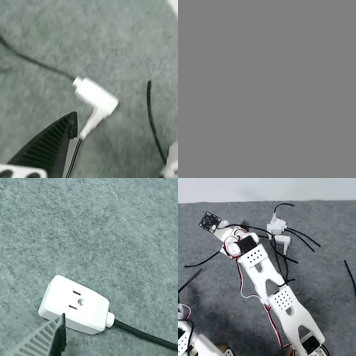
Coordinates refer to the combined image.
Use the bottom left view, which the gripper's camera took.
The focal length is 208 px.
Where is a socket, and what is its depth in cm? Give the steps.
Position in the image: (76, 304)
Opposite edges: (45, 294), (113, 321)
Apparent span = √((113 - 45)² + (321 - 294)²) = 73 px
True span ≈ 5.7 cm
Distance = focal length × true span / apparent span = 208 × 5.7 / 73 = 16.2 cm
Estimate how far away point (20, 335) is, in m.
0.145
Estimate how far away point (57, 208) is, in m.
0.209
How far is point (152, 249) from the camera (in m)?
0.226
